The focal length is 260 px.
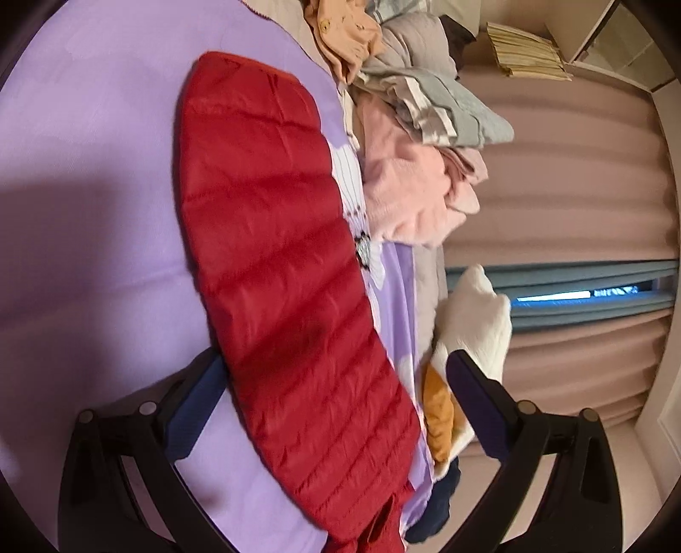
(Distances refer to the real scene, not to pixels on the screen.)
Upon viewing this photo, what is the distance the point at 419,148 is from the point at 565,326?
140.6 centimetres

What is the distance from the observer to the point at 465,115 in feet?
0.902

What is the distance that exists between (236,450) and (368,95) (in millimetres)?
402

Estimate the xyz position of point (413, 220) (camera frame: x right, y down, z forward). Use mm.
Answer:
(102, -83, 360)

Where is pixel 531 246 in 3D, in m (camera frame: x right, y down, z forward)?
(0.746, -0.129, 0.837)

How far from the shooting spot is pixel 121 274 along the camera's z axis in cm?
7.7

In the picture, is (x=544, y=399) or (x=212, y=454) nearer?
(x=212, y=454)

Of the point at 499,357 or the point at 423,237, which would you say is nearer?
the point at 423,237

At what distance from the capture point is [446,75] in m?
0.260

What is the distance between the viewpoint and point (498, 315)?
469 millimetres

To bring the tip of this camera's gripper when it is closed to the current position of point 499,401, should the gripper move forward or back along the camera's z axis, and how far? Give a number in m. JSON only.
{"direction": "back", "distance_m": 0.062}

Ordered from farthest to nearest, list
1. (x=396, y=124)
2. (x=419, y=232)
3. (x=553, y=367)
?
1. (x=553, y=367)
2. (x=419, y=232)
3. (x=396, y=124)

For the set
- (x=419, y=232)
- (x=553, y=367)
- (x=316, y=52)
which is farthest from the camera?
(x=553, y=367)

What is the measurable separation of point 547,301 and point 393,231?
122.2cm

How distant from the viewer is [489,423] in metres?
0.069

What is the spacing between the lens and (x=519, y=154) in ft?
2.525

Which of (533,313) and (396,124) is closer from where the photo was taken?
(396,124)

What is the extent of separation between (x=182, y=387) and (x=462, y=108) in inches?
15.52

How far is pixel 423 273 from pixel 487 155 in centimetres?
70.2

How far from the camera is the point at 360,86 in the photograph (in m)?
0.294

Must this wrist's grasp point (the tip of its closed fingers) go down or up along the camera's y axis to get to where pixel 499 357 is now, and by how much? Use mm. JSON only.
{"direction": "down", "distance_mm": 144}

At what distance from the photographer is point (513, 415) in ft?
0.203

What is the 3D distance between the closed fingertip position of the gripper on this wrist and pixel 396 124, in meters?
0.298

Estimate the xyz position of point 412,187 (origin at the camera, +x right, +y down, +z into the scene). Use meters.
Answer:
(0.094, -0.122, 0.329)

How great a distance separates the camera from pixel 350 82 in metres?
0.279

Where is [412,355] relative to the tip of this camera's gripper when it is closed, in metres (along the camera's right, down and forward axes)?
(0.131, 0.107, 0.328)

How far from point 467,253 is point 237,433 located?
1033 millimetres
